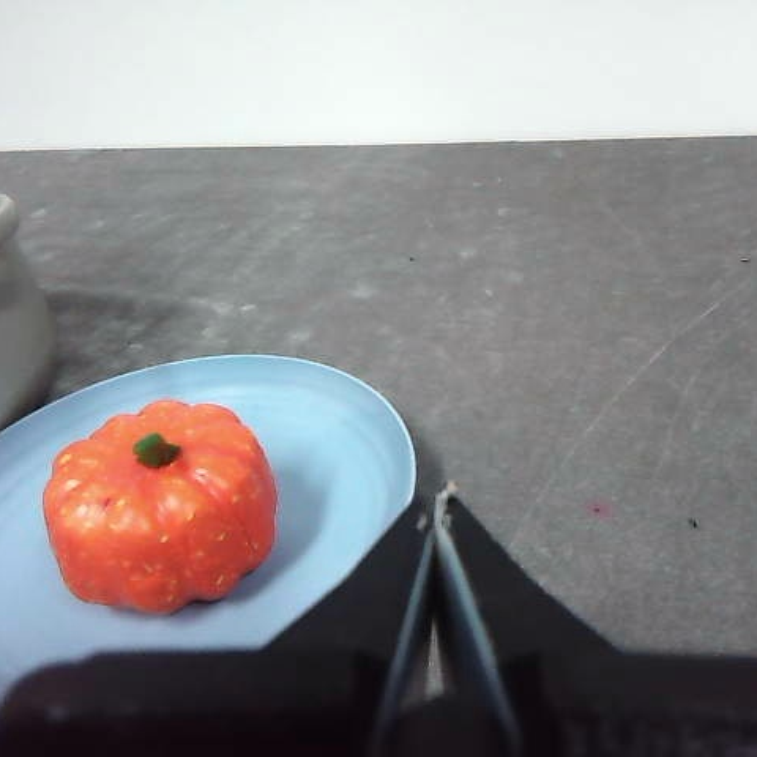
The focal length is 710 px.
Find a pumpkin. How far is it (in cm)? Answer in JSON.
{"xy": [161, 500], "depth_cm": 23.6}
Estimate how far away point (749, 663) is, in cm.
5.8
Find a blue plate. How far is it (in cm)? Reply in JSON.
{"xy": [0, 614], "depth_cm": 26.6}
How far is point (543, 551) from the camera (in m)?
0.277
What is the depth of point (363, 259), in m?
0.516
